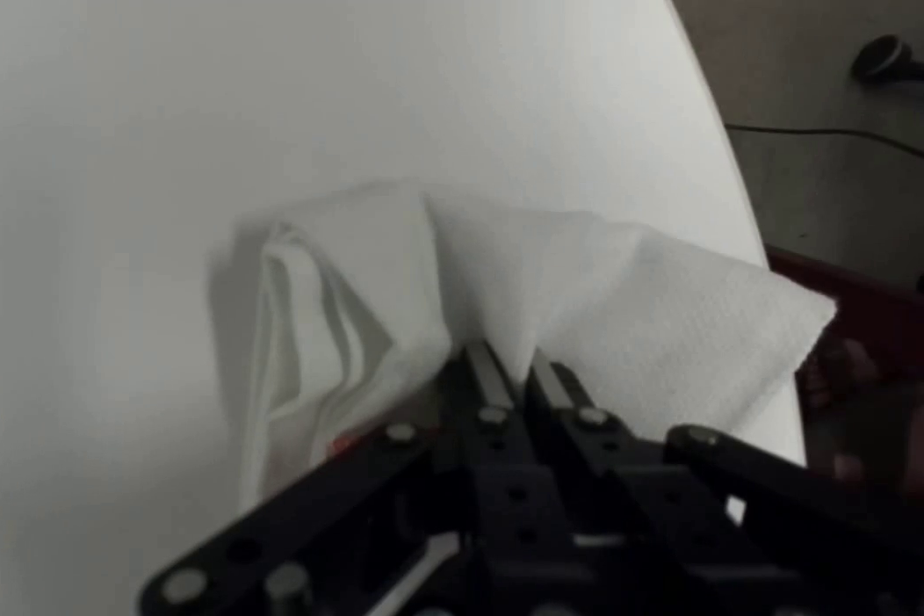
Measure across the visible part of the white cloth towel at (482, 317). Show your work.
Actual size ≈ 13.2 cm
Edge pixels: (254, 354), (770, 272)
Size in pixels = sqrt((770 - 254)^2 + (354 - 272)^2) = 522 px
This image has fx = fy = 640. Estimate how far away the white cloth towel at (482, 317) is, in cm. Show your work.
Depth = focal length * actual size / size in pixels = 640 * 13.2 / 522 = 16.2 cm
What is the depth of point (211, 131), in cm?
15.0
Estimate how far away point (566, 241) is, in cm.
16.0
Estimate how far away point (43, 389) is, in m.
0.156
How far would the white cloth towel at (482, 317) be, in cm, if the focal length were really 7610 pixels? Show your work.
Depth = focal length * actual size / size in pixels = 7610 * 13.2 / 522 = 192.4 cm
